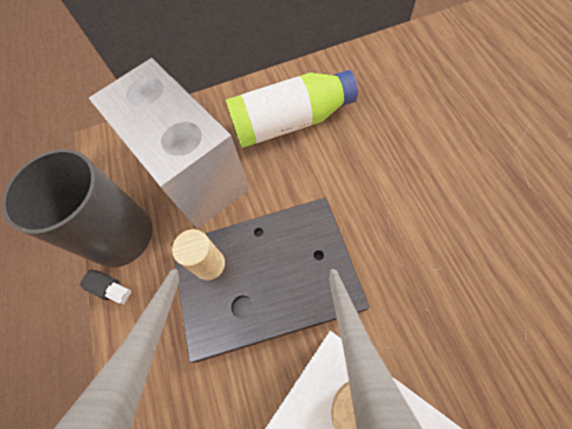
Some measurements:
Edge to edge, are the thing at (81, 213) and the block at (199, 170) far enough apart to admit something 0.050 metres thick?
no

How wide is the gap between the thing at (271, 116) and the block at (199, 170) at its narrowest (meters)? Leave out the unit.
0.018

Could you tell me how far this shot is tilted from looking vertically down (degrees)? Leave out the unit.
25

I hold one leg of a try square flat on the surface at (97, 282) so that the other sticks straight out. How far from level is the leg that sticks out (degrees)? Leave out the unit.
89

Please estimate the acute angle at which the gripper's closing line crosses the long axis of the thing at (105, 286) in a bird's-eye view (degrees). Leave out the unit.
24

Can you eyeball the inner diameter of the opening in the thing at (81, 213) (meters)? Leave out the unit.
0.059

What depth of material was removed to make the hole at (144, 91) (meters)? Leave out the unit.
0.012

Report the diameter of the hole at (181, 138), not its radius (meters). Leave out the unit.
0.030

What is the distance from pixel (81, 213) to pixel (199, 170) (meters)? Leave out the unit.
0.081

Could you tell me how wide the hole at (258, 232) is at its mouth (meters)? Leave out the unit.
0.008

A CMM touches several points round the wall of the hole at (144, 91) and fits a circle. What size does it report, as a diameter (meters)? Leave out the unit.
0.030

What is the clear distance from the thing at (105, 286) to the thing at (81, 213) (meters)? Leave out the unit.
0.005

